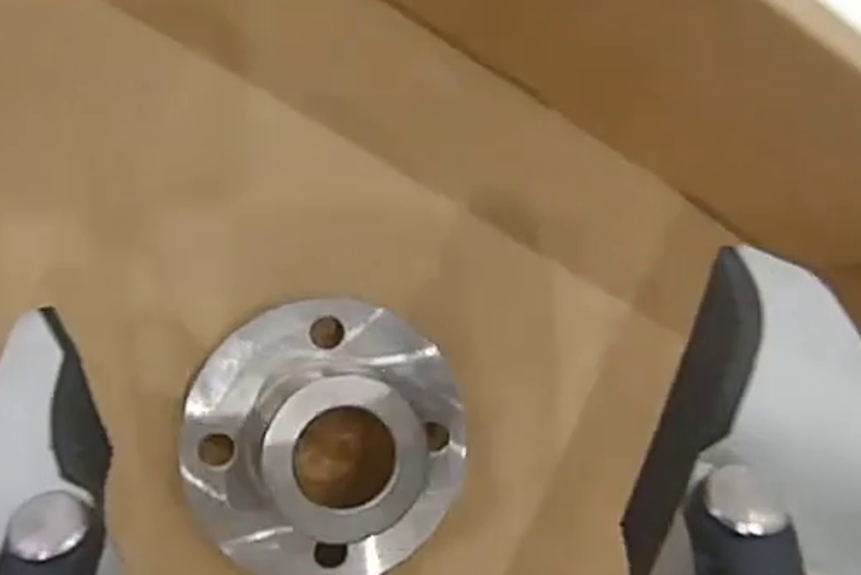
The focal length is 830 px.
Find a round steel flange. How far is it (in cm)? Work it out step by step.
Location: (321, 439)
Endpoints: (182, 442), (463, 442)
Apparent size = 463 - 182 = 281 px
Physical size ≈ 5.0 cm
Distance from the camera = focal length × physical size / apparent size = 830 × 5.0 / 281 = 14.8 cm
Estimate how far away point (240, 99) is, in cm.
15.0
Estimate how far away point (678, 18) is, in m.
0.122
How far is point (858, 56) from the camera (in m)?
0.114
